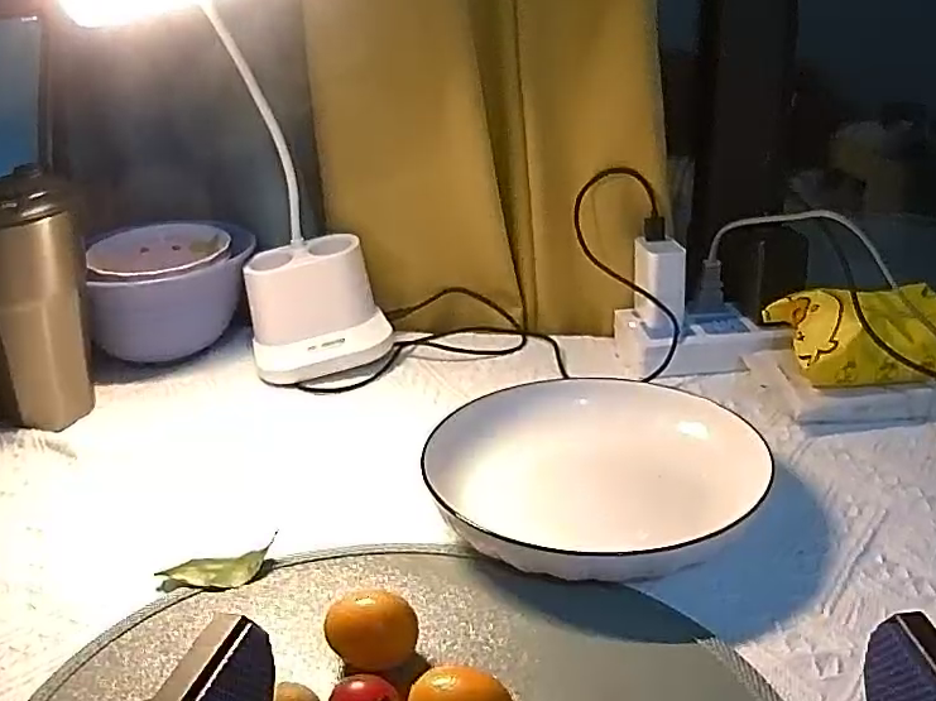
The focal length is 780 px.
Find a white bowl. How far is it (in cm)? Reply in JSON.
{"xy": [588, 476], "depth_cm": 41.2}
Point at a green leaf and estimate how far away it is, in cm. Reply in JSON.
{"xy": [201, 574], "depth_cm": 33.1}
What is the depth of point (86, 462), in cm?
40.8
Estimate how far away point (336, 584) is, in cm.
33.5
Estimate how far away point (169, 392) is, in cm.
49.7
